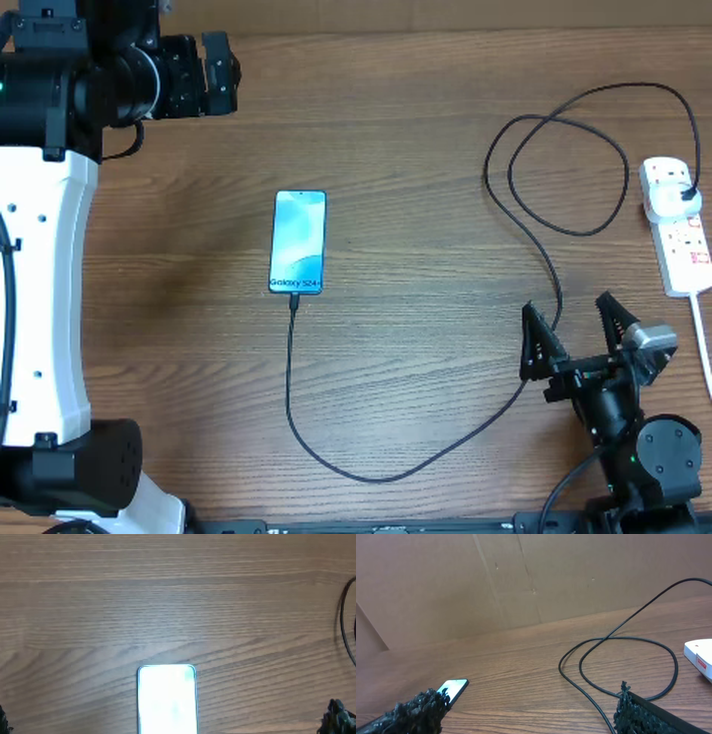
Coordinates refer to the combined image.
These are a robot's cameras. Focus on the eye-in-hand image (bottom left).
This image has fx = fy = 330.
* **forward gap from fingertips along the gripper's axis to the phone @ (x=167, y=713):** 24.3 cm
